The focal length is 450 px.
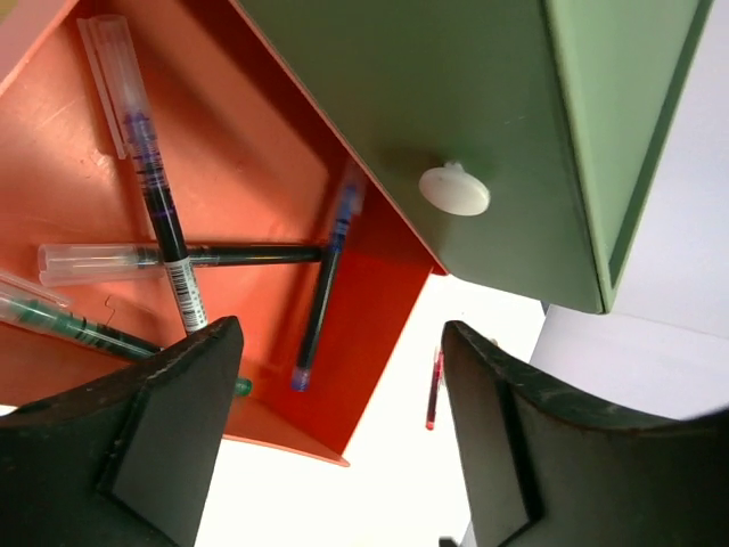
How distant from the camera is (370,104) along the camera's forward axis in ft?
0.387

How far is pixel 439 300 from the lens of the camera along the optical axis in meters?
0.543

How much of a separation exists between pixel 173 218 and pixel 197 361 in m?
0.073

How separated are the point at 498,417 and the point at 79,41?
0.163 metres

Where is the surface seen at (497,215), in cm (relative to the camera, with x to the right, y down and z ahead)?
(4.5, -2.0, 14.4)

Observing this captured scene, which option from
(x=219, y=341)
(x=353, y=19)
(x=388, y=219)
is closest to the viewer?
(x=353, y=19)

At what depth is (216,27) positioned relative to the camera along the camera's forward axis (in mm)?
173

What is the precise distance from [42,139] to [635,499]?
17.2 cm

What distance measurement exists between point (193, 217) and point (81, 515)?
0.445ft

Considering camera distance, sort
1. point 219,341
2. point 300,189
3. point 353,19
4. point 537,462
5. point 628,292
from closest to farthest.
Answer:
point 537,462 → point 353,19 → point 219,341 → point 300,189 → point 628,292

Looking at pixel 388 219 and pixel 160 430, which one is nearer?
pixel 160 430

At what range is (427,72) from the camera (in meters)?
0.099

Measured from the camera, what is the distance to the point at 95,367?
0.543ft

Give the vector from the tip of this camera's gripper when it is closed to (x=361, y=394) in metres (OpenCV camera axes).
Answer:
(0.008, 0.041, 0.072)

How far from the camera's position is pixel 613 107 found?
0.134m

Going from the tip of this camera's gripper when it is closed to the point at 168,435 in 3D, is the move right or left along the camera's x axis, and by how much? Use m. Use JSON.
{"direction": "left", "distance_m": 0.035}

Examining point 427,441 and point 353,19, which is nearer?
point 353,19

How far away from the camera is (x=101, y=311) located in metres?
0.166

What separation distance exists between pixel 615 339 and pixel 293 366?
87.9cm

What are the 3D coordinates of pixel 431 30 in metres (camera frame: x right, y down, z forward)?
(0.015, -0.049, 0.088)

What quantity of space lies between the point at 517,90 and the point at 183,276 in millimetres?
131

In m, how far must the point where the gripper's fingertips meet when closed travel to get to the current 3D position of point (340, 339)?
0.092

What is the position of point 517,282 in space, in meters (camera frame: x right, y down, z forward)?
(0.069, 0.002, 0.189)

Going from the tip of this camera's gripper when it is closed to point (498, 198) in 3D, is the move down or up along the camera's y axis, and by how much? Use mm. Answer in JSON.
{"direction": "up", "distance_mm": 41}

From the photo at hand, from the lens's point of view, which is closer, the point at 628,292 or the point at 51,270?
the point at 51,270

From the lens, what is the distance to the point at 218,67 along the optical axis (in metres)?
0.178

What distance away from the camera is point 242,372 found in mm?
228
